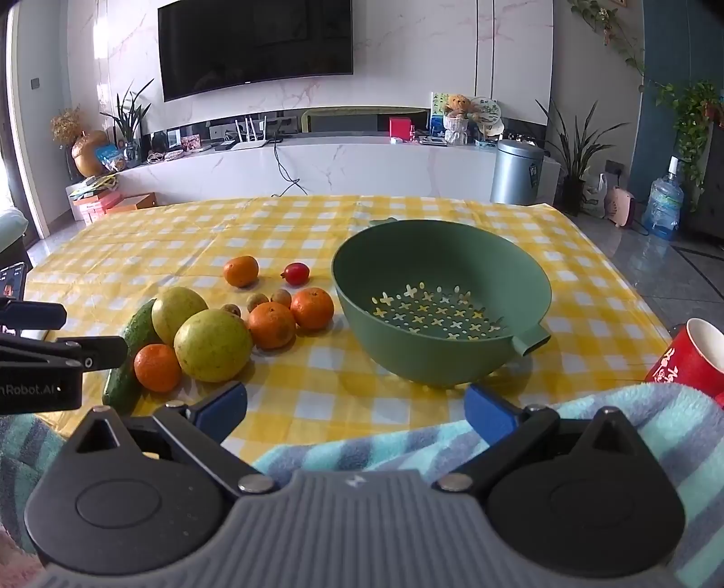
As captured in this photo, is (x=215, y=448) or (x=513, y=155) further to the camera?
(x=513, y=155)

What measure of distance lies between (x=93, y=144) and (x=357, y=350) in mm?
2572

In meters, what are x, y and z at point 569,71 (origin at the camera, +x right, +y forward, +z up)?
(1.309, 1.407, 1.439)

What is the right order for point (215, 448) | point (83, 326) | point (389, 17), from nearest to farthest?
point (215, 448), point (83, 326), point (389, 17)

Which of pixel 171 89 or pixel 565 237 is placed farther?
pixel 171 89

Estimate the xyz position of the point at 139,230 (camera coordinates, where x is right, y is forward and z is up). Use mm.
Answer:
(-455, 595, 156)

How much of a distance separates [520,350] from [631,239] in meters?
2.079

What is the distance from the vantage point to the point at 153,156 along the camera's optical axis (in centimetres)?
182.3

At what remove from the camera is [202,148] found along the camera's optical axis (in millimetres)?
1829

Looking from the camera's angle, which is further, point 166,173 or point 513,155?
point 166,173

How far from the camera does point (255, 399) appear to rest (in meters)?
0.276

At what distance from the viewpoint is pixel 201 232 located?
21.85 inches

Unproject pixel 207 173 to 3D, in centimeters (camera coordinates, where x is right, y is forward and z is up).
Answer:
(-88.6, 176.7, 77.4)

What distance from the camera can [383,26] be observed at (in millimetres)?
1415

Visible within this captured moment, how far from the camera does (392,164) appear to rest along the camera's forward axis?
170.2cm

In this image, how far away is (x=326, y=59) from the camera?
58.74 inches

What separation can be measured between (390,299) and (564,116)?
2113mm

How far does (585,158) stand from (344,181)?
4.738ft

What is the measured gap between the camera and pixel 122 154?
1769 mm

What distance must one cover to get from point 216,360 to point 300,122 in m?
1.949

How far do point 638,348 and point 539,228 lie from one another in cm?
31.6

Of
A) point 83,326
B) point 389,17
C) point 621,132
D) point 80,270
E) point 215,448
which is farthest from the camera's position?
point 621,132

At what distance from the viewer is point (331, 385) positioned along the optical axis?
0.949 feet
